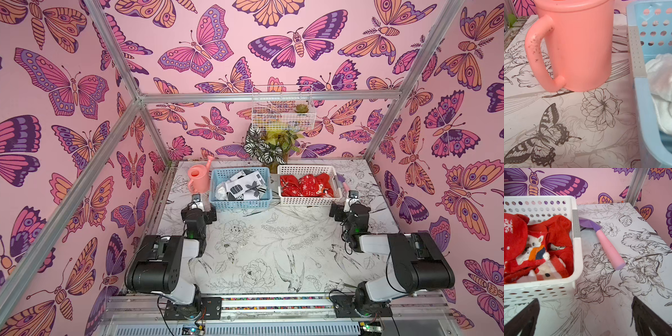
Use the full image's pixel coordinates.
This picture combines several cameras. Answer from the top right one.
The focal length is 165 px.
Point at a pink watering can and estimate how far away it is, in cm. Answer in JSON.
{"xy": [574, 39], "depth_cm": 17.9}
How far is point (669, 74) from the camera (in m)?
0.174
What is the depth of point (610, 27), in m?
0.198
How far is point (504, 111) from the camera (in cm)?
23.5
